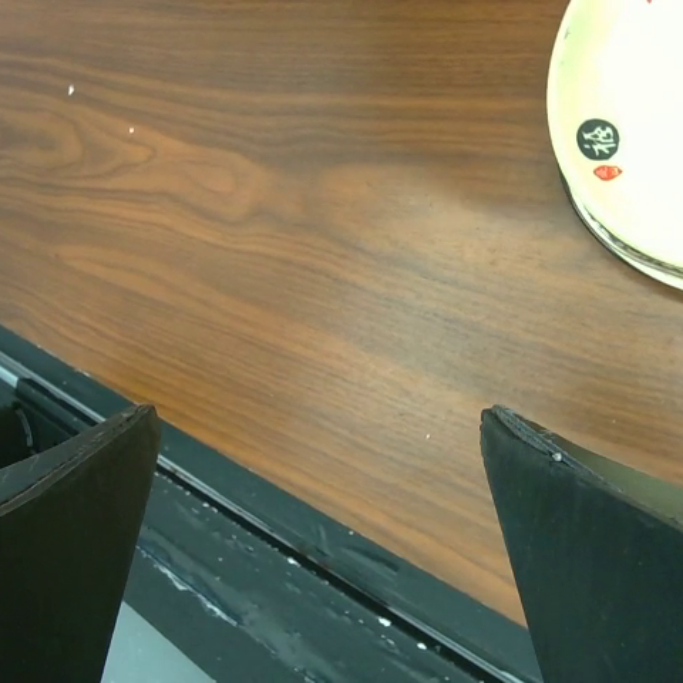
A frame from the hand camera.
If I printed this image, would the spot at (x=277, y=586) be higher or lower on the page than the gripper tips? lower
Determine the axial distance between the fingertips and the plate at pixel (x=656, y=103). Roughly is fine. around 5 inches
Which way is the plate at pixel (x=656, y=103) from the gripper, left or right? right
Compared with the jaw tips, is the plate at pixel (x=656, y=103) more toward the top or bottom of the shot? top
